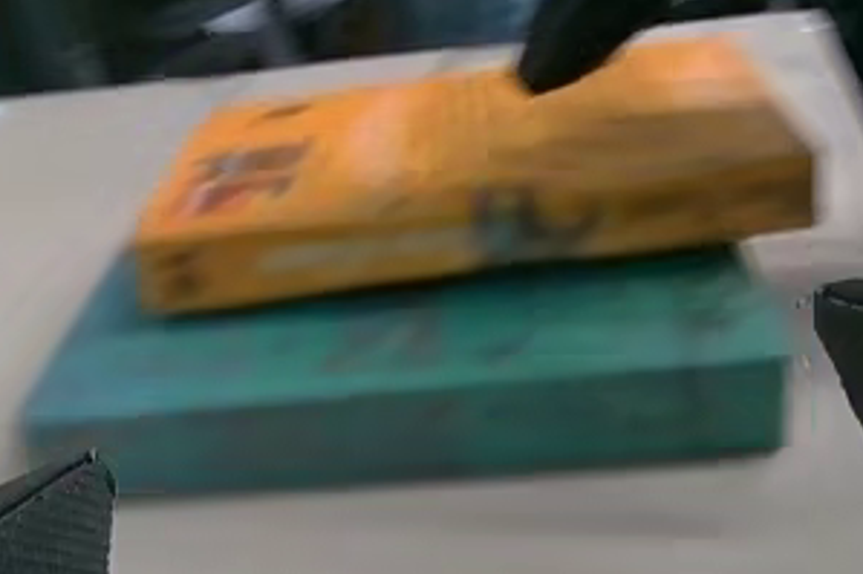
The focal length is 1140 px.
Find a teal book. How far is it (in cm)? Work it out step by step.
Pixel: (633, 361)
Opposite edges: (41, 376), (785, 368)
Size in the image = √((785 - 41)² + (376 - 368)²) = 744 px
True size ≈ 21.4 cm
Depth = focal length × true size / size in the image = 1140 × 21.4 / 744 = 32.8 cm
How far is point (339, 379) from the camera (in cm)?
31.9
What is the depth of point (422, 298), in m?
0.351
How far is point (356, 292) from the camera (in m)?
0.360
